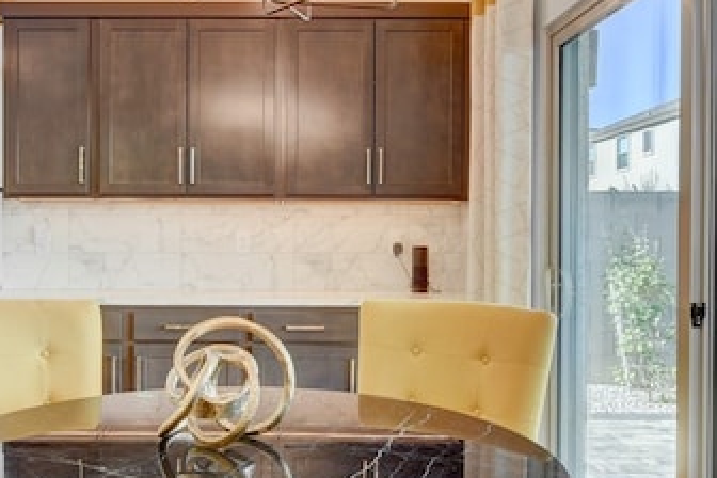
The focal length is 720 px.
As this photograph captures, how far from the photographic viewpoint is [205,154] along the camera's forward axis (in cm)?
349

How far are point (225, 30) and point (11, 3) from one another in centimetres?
106

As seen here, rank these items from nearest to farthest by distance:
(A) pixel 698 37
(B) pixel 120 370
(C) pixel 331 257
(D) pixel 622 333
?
(A) pixel 698 37 < (D) pixel 622 333 < (B) pixel 120 370 < (C) pixel 331 257

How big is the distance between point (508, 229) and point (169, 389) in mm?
1840

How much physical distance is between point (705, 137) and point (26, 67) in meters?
2.91

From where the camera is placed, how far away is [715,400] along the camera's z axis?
208cm

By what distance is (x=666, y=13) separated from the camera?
239cm

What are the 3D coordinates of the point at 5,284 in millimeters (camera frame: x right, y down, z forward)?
(-1905, 247, 3645)

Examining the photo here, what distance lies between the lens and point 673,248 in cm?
232

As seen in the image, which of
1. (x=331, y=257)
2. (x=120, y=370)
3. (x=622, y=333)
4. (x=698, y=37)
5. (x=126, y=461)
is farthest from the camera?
(x=331, y=257)

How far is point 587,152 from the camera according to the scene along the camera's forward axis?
295 cm

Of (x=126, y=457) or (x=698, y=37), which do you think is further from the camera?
(x=698, y=37)

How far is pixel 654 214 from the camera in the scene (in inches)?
96.5

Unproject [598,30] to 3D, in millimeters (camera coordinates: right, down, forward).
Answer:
(878, -779, 2857)

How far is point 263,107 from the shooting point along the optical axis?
11.6 feet

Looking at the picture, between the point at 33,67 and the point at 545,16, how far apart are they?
2367 mm

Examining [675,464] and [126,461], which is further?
[675,464]

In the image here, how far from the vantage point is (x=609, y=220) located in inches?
109

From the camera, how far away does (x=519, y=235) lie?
9.90 ft

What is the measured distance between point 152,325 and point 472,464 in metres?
2.18

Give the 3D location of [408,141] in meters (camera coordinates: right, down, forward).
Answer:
(0.23, -0.48, 3.63)

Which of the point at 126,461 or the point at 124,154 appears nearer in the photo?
the point at 126,461

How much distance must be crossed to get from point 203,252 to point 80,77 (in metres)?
1.10
